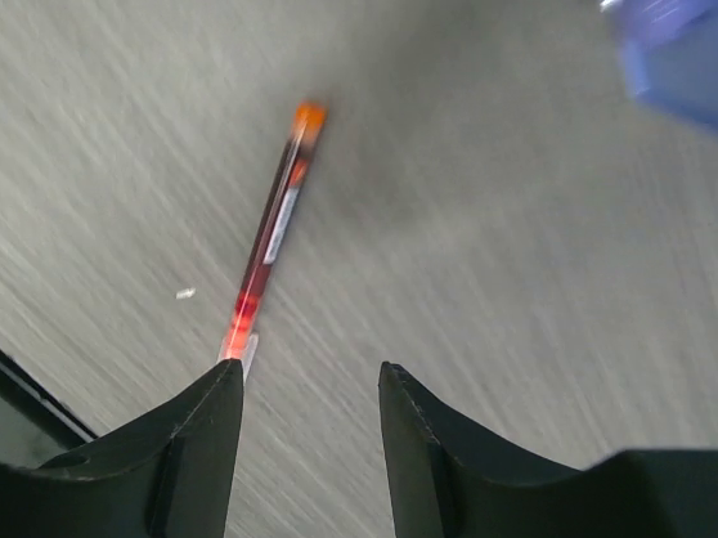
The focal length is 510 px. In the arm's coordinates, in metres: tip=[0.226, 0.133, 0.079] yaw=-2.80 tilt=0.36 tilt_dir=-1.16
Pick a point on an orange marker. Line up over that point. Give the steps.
Orange marker: at (241, 341)
Spot straight below the gripper: (316, 273)
Error right in the picture ≈ -0.032 m
Error up in the picture ≈ -0.031 m
Picture right, in the arm's axes = (cos(yaw), sin(yaw)) = (cos(-2.80), sin(-2.80)) = (-0.942, -0.335)
Picture up, in the arm's axes = (-sin(yaw), cos(yaw)) = (0.335, -0.942)
Move = error right · picture right + error up · picture up = -0.032 · (-0.942, -0.335) + (-0.031) · (0.335, -0.942) = (0.020, 0.040) m
New position = tip + move = (0.226, 0.133) + (0.020, 0.040) = (0.246, 0.173) m
Length of the move = √(0.020² + 0.040²) = 0.045 m
Lined up to begin with (within 0.02 m)? 0.045 ≥ 0.02, so no
